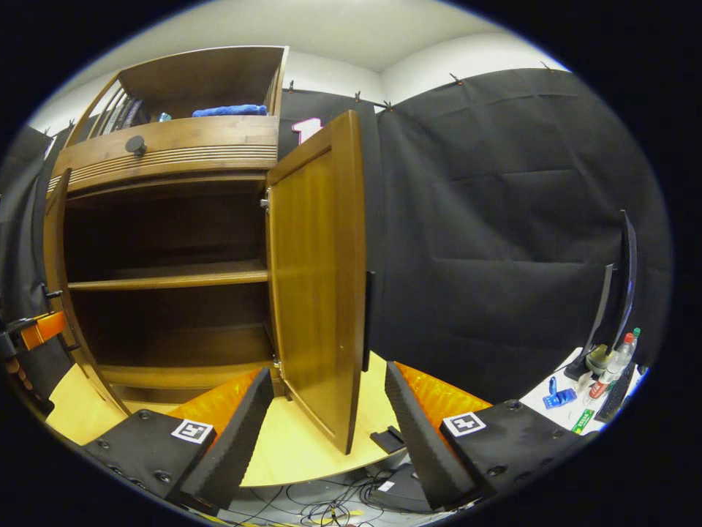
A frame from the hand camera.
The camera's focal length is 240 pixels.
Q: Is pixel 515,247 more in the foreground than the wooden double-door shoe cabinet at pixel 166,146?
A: No
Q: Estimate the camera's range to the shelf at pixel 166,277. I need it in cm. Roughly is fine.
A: 39 cm.
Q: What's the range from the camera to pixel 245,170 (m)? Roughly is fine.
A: Its depth is about 0.40 m.
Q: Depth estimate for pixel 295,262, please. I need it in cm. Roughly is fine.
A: It's about 34 cm away.
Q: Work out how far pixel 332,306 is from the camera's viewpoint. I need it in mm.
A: Roughly 253 mm from the viewpoint.
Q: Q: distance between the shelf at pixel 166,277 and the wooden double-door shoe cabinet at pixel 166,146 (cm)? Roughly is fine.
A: Straight line: 32 cm.
